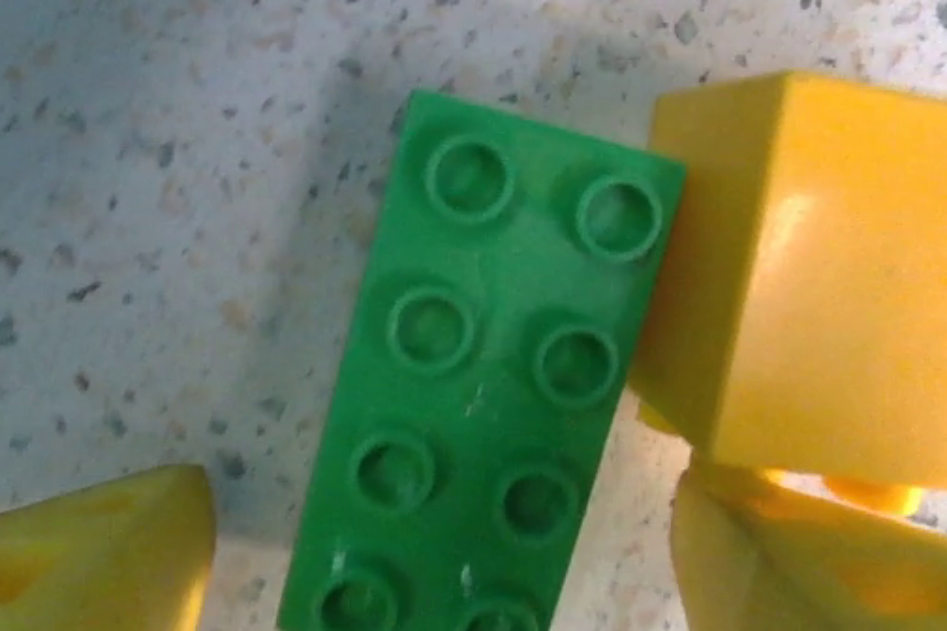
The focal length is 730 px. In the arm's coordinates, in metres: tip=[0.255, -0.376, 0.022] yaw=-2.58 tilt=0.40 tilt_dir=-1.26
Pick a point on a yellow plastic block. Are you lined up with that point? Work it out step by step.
Yellow plastic block: pixel (835, 278)
Going straight down, the gripper lands at: (440, 507)
Error right in the image ≈ 0.037 m
Error up in the image ≈ 0.032 m
Image right, in the arm's axes = (cos(yaw), sin(yaw)) = (cos(-2.58), sin(-2.58)) = (-0.846, -0.533)
Image up, in the arm's axes = (-sin(yaw), cos(yaw)) = (0.533, -0.846)
Move = error right × image right + error up × image up = 0.037 × (-0.846, -0.533) + 0.032 × (0.533, -0.846) = (-0.014, -0.047) m
New position = tip + move = (0.255, -0.376) + (-0.014, -0.047) = (0.241, -0.423) m
Distance to move = √((-0.014)² + (-0.047)²) = 0.049 m
Lined up (within 0.02 m)? 0.049 ≥ 0.02, so no
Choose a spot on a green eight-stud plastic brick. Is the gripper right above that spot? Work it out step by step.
Green eight-stud plastic brick: pixel (483, 382)
Going straight down, the gripper lands at: (440, 507)
Error right in the image ≈ 0.004 m
Error up in the image ≈ 0.019 m
Image right, in the arm's axes = (cos(yaw), sin(yaw)) = (cos(-2.58), sin(-2.58)) = (-0.846, -0.533)
Image up, in the arm's axes = (-sin(yaw), cos(yaw)) = (0.533, -0.846)
Move = error right × image right + error up × image up = 0.004 × (-0.846, -0.533) + 0.019 × (0.533, -0.846) = (0.007, -0.018) m
New position = tip + move = (0.255, -0.376) + (0.007, -0.018) = (0.262, -0.394) m
Distance to move = √(0.007² + (-0.018)²) = 0.019 m
Lined up (within 0.02 m)? 0.019 < 0.02, so yes
